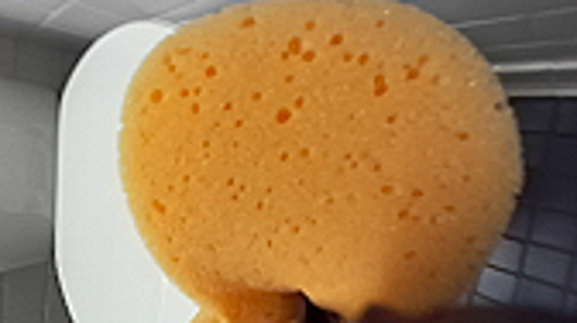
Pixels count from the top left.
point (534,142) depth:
44.2 cm
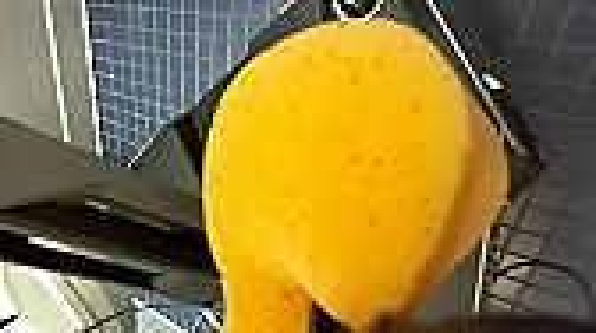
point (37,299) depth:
68.7 cm
